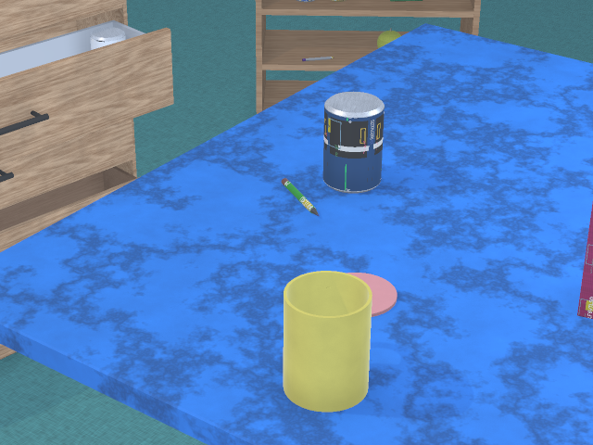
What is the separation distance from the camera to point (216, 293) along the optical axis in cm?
137.7

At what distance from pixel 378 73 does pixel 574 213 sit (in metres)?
0.494

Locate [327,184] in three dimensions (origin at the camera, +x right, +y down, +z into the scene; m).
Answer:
(0.039, -0.049, 1.595)

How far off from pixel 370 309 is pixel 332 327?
46 mm

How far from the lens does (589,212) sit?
154.6 centimetres

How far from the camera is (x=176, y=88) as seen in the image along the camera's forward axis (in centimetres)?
374.8

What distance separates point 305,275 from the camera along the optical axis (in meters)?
1.208

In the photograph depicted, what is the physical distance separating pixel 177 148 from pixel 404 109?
1643mm

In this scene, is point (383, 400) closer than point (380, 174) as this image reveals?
Yes

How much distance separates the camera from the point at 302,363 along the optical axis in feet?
3.859

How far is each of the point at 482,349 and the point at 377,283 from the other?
0.516ft

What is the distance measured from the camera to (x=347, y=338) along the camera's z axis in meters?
1.159

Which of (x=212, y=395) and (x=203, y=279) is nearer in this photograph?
(x=212, y=395)

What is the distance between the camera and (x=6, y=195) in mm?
2378

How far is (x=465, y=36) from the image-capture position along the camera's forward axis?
207.6 centimetres

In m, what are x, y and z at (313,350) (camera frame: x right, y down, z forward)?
(0.016, 0.118, 1.163)

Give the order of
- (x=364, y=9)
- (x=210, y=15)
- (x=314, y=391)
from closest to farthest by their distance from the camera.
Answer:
(x=314, y=391) < (x=364, y=9) < (x=210, y=15)
